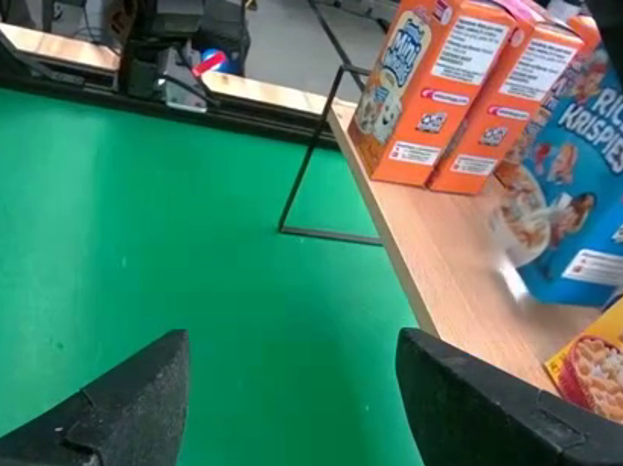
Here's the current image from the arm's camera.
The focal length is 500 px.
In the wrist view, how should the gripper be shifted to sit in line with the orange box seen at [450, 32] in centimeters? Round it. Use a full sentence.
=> Getting the TCP in line with the orange box seen at [450, 32] takes 10 cm right and 9 cm up.
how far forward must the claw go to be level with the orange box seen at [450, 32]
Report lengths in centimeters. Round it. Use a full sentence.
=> Along the gripper's pointing direction, the orange box seen at [450, 32] lies ahead of the fingertips by 22 cm.
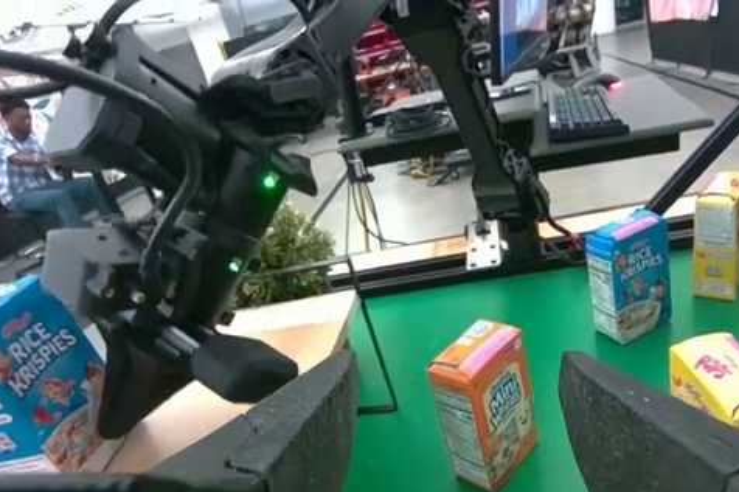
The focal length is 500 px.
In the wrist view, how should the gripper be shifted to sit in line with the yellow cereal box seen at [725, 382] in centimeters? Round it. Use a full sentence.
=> Getting the TCP in line with the yellow cereal box seen at [725, 382] takes 17 cm right and 10 cm down.
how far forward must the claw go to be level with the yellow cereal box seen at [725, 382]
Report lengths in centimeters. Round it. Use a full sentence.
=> Along the gripper's pointing direction, the yellow cereal box seen at [725, 382] lies ahead of the fingertips by 16 cm.
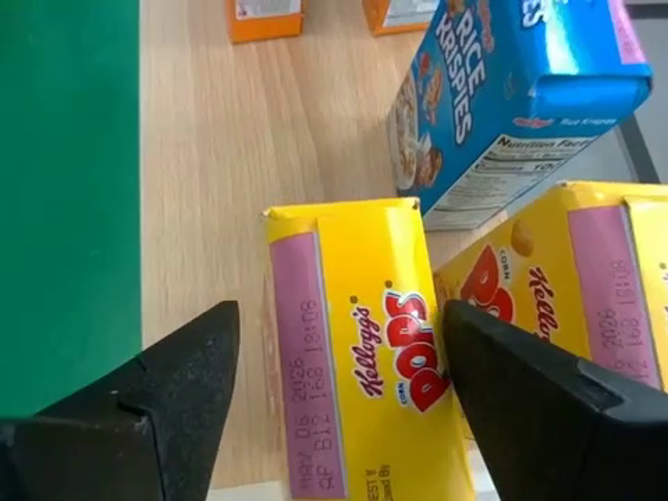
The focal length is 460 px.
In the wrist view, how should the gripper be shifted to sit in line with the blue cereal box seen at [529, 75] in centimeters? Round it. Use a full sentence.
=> Getting the TCP in line with the blue cereal box seen at [529, 75] takes 5 cm right and 6 cm up.
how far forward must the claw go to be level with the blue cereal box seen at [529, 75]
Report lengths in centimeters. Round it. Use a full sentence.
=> Along the gripper's pointing direction, the blue cereal box seen at [529, 75] lies ahead of the fingertips by 4 cm.
